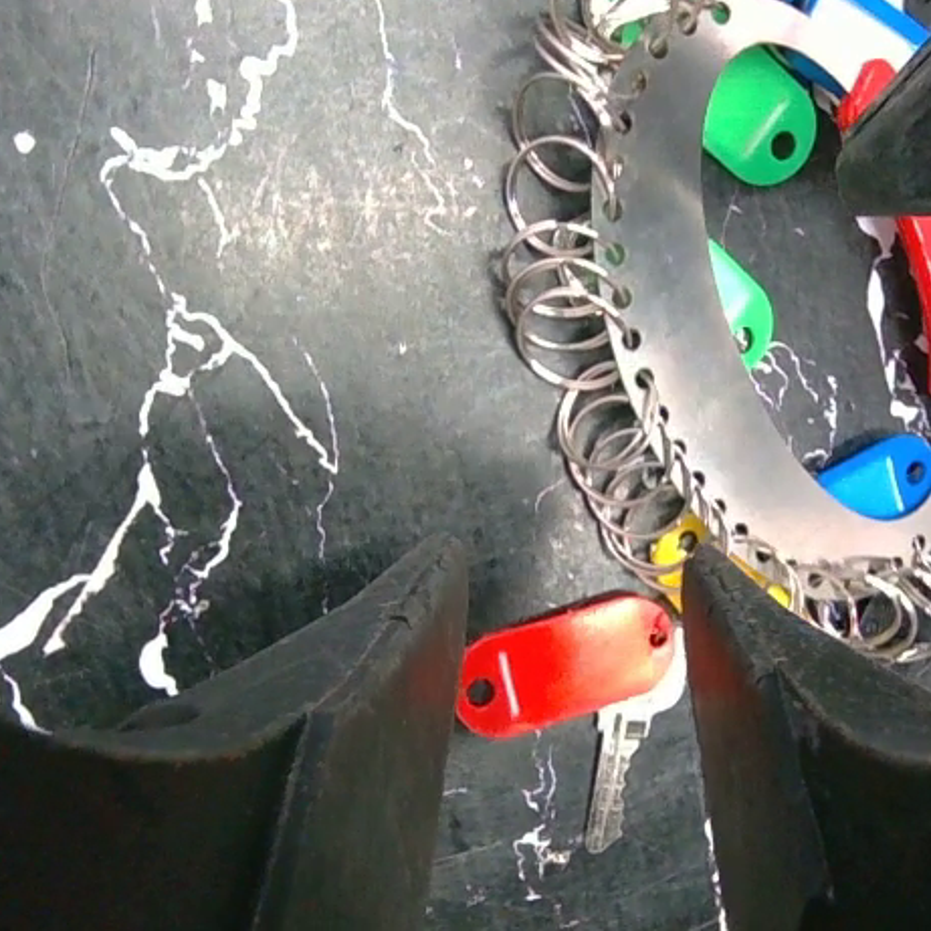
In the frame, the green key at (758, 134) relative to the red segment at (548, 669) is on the right.
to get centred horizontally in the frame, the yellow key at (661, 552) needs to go left.
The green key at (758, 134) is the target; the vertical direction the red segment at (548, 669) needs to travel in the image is up.
